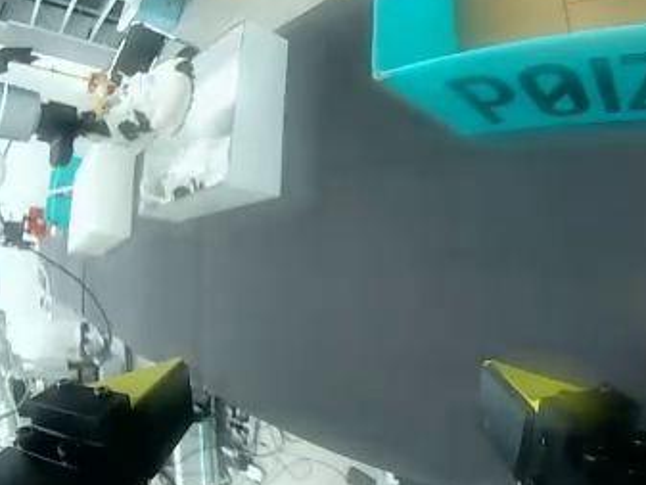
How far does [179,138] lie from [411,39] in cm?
59.6

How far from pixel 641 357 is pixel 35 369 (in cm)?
431.6

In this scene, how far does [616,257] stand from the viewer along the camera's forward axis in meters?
0.294

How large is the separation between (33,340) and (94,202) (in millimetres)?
3428

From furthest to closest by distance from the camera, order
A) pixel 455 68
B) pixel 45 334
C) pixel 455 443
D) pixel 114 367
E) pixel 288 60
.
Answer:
pixel 45 334 > pixel 114 367 > pixel 288 60 > pixel 455 443 > pixel 455 68

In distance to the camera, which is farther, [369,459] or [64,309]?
[64,309]

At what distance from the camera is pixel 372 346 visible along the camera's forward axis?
0.483 meters

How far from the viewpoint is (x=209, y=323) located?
0.760m

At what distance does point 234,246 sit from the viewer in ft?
2.337

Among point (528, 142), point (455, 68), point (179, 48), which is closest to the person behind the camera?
point (455, 68)

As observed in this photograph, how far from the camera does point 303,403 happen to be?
0.560 metres

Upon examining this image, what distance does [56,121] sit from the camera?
1.973 feet

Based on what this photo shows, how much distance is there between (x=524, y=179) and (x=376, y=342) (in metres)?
0.255

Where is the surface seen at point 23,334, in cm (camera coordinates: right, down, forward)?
(-307.8, 99.1, 326.4)

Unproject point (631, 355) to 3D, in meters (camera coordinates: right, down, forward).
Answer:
(0.272, 0.106, 0.274)

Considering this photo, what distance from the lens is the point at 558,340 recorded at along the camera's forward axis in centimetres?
32.7

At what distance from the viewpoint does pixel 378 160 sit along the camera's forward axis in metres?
0.498

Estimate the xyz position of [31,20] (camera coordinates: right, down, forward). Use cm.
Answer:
(-341.7, -247.5, 323.9)

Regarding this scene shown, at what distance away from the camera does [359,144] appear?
0.522 meters

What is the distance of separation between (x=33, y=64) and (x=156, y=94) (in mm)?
4559

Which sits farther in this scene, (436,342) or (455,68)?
(436,342)

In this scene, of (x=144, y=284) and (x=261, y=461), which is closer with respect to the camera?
(x=144, y=284)

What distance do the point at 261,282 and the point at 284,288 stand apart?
0.059 meters
